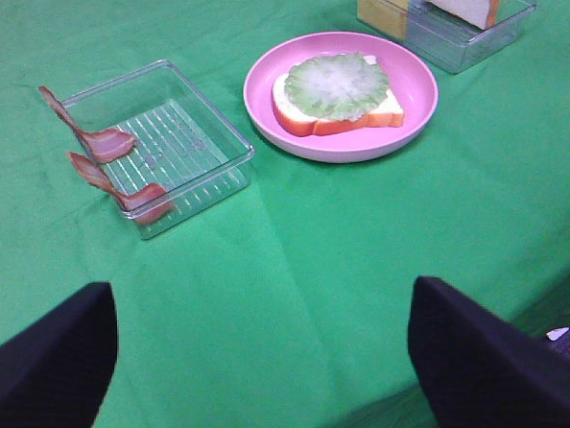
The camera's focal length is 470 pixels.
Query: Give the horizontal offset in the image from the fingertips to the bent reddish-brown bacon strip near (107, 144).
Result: Left by 163 mm
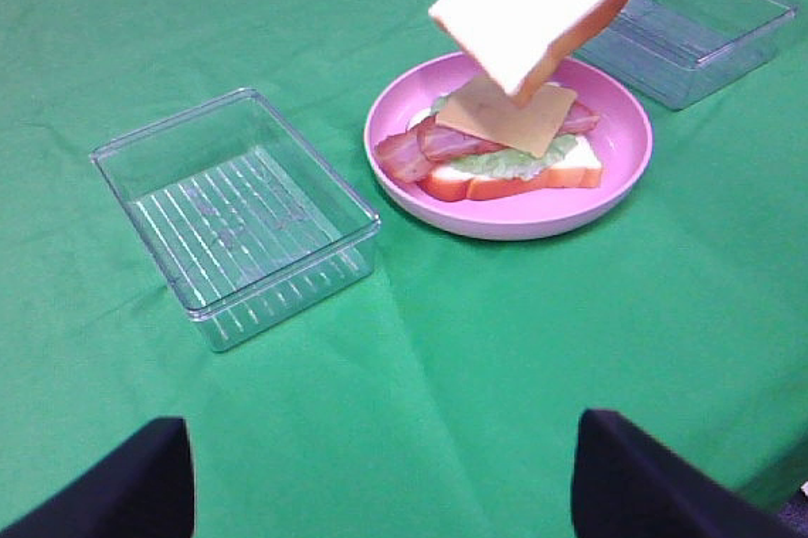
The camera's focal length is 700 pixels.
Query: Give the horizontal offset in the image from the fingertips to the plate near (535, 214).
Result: Right by 116 mm
